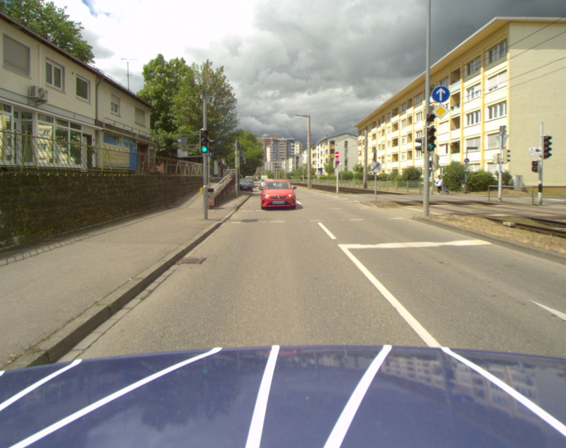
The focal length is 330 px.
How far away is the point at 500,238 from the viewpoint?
28.4 feet

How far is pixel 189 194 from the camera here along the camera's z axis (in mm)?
21134

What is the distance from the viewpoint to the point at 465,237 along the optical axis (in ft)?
27.1

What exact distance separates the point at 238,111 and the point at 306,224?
20115 mm

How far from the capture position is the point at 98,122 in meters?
20.0

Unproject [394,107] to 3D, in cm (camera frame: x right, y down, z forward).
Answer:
(1943, -2021, 5578)

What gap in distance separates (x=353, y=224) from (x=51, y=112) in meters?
15.5

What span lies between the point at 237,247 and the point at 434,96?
863 cm

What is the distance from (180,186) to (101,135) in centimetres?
638

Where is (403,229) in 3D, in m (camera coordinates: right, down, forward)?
(3.69, 0.14, 10.33)

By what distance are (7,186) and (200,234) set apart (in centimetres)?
449

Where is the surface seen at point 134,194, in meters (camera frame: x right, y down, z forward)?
(-5.80, -1.17, 12.74)

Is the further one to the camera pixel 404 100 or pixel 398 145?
pixel 398 145

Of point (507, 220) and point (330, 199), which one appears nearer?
point (507, 220)

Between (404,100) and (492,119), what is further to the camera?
(404,100)

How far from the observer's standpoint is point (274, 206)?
15.5 meters

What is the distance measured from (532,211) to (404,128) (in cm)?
4107

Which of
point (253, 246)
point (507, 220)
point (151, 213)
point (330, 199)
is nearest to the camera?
point (253, 246)

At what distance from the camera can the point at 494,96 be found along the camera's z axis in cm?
2908

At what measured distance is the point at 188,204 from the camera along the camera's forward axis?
17.9m

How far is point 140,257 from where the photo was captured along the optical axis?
6.69 metres

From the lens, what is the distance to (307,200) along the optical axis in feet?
77.1

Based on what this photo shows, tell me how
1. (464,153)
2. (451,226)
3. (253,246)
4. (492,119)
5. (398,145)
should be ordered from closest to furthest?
(253,246) → (451,226) → (492,119) → (464,153) → (398,145)
